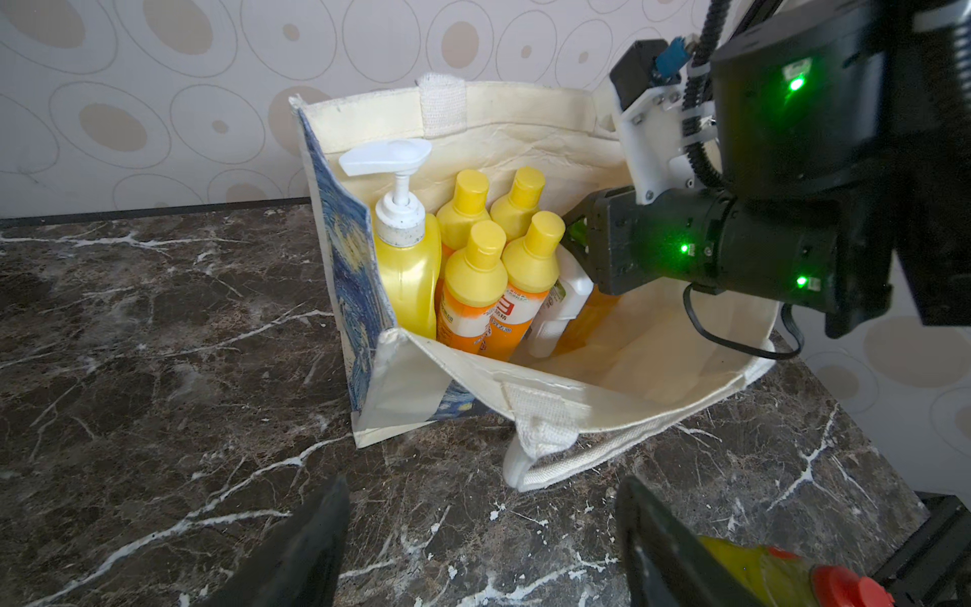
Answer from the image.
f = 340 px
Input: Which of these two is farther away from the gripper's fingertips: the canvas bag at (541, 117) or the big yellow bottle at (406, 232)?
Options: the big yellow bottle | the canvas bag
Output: the canvas bag
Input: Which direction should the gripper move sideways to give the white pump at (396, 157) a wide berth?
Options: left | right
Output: right
